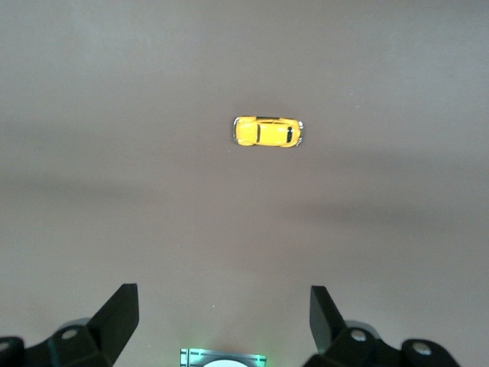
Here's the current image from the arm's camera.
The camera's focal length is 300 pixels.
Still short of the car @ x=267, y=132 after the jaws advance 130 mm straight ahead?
yes
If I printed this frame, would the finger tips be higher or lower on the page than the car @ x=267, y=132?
lower
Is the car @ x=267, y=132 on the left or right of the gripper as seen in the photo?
right
